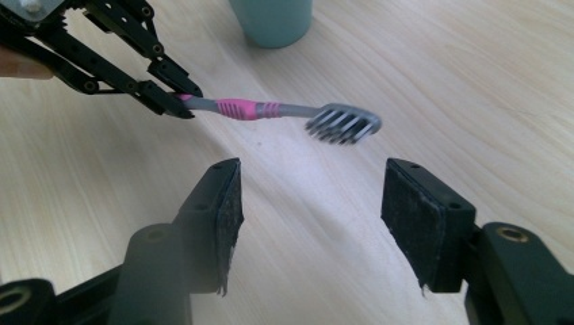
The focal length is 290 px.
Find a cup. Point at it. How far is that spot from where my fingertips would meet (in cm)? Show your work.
Where the fingertips would meet: at (309, 184), depth ≈ 11.2 cm
Cup: at (274, 19), depth ≈ 25.5 cm
Ahead = object depth - fingertip depth = 25.5 - 11.2 = 14.3 cm
Right of the fingertips ≈ -1.9 cm
Down from the fingertips ≈ -13.3 cm
Straight-line distance = √(ahead² + right² + down²) = √(14.3² + (-1.9)² + (-13.3)²) = 19.6 cm
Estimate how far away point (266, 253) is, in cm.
21.7
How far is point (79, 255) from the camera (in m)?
0.24
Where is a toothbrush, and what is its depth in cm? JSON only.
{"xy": [341, 123], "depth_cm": 12.1}
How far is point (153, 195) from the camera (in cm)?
24.7
